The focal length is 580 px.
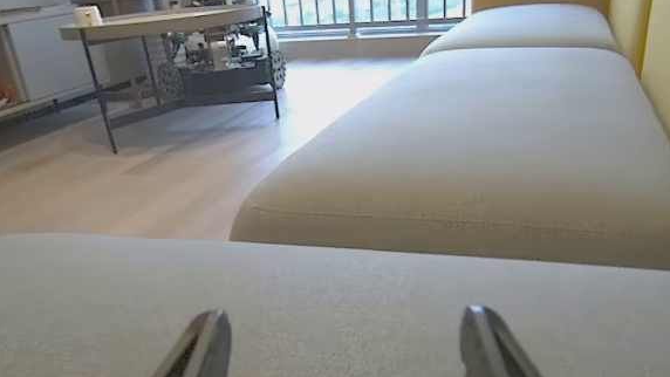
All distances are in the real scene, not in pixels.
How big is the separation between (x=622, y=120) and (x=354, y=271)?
2.052 feet

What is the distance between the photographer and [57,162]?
219.2cm

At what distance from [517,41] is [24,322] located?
57.52 inches

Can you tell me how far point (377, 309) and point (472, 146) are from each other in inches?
18.22

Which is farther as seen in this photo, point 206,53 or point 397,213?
point 206,53

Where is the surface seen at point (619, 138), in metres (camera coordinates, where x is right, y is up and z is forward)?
(0.388, 0.067, 0.797)

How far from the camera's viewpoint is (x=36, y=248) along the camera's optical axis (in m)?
0.573

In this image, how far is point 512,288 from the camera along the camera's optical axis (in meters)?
0.406

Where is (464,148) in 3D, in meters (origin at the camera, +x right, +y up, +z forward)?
(0.177, 0.053, 0.797)

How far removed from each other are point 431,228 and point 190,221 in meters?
0.998

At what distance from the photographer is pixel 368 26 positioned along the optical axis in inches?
146.74

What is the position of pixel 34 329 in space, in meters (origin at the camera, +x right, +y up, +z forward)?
(-0.217, -0.103, 0.413)

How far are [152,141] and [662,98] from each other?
1.817 meters

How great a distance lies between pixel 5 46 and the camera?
2388mm

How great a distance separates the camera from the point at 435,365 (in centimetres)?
32.8

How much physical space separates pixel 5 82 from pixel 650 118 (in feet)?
8.065

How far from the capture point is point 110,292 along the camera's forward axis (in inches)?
17.94

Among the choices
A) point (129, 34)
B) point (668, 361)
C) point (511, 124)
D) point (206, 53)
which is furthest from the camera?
point (206, 53)

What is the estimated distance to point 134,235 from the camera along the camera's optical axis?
1.511 m

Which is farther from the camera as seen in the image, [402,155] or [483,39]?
[483,39]

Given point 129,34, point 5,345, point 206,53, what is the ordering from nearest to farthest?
point 5,345 → point 129,34 → point 206,53

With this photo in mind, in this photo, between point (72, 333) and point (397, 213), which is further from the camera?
point (397, 213)

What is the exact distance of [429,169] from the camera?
0.742 meters
